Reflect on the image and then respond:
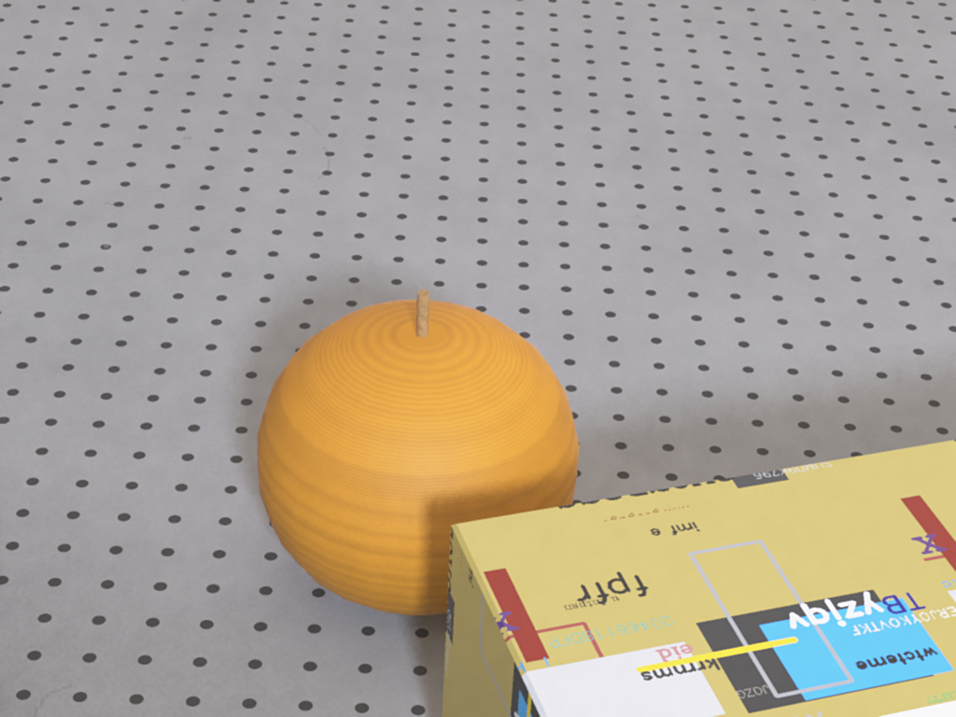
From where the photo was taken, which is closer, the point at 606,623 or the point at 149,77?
the point at 606,623

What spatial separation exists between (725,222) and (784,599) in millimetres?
246

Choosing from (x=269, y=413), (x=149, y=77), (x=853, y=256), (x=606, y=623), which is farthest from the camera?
(x=149, y=77)

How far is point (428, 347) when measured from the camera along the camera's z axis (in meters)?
0.407

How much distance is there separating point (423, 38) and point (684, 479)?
0.244 m

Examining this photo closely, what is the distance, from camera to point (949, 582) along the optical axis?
352 millimetres

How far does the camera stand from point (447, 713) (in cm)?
38.3

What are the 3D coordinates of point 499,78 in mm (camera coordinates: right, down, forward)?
(7, -91, 647)

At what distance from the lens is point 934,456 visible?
0.382 meters

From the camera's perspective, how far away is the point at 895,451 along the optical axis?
383 mm

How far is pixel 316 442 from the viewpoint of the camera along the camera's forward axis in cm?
40.1

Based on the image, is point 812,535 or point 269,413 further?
point 269,413

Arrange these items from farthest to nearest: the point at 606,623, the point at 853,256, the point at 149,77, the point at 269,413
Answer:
1. the point at 149,77
2. the point at 853,256
3. the point at 269,413
4. the point at 606,623

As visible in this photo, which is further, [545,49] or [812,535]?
[545,49]

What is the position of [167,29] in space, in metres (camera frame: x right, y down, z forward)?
(-0.104, -0.110, 0.666)

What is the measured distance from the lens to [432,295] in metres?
0.540

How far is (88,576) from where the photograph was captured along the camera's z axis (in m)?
0.440

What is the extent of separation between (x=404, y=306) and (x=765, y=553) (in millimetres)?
104

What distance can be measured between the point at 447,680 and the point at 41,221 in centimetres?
23.9

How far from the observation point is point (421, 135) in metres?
0.613

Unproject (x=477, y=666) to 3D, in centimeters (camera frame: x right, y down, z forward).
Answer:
(0.0, 5.5, 35.6)

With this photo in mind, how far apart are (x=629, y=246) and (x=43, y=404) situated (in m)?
0.173

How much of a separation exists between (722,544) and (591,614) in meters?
0.031
